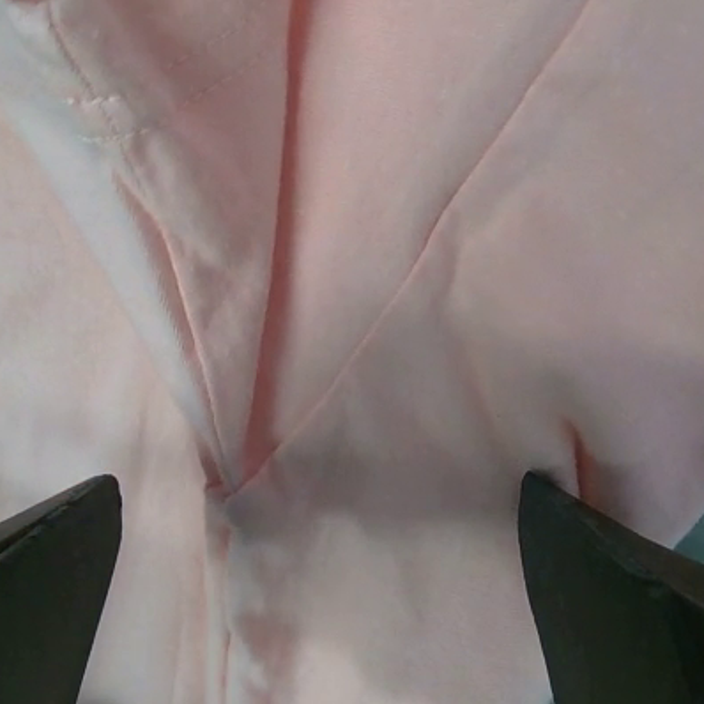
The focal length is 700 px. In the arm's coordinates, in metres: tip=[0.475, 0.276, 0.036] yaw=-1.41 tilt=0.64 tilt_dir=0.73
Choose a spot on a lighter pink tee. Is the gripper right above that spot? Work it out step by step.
Lighter pink tee: at (313, 260)
Where the gripper would land: (343, 465)
Offset right in the picture ≈ -0.006 m
Offset up in the picture ≈ 0.048 m
Picture right, in the arm's axes = (cos(yaw), sin(yaw)) = (cos(-1.41), sin(-1.41)) = (0.160, -0.987)
Picture up, in the arm's axes = (-sin(yaw), cos(yaw)) = (0.987, 0.160)
Move = offset right × picture right + offset up × picture up = -0.006 × (0.160, -0.987) + 0.048 × (0.987, 0.160) = (0.046, 0.014) m
Target = tip + move = (0.475, 0.276) + (0.046, 0.014) = (0.521, 0.290) m
Distance to move = √(0.046² + 0.014²) = 0.048 m
Lined up (within 0.02 m)? 0.048 ≥ 0.02, so no
